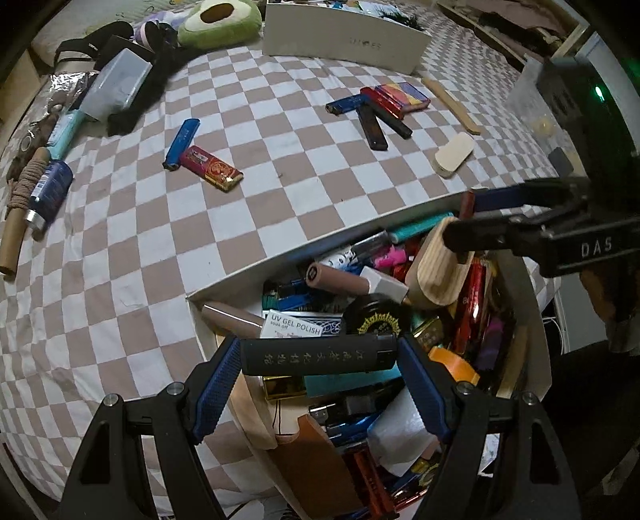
The black lighter at pixel x=320, y=354: less than 20 centimeters from camera? Return a boolean.
Answer: True
Of the spot at x=251, y=361 and the red-and-gold lighter at pixel x=212, y=168, which one is farther from the camera?
Answer: red-and-gold lighter at pixel x=212, y=168
is the blue lighter at pixel x=182, y=144 nearer to camera compared to the spot at x=359, y=271
Return a boolean.
Answer: False
how far away is the wooden block at pixel x=436, y=268 from the camera in this shot
Use centimeters. Digits only.
Answer: 18.0
Give the depth of the spot at x=269, y=79 relative to the camera. Use centimeters. Digits only.
Answer: 28.4
Is the camera closer to the spot at x=353, y=358 than to the checkered cloth at pixel x=140, y=224? Return a boolean.
Answer: True
Can you tell how far the spot at x=280, y=350 is from the camera? Use centimeters. Digits only.
Answer: 10.7
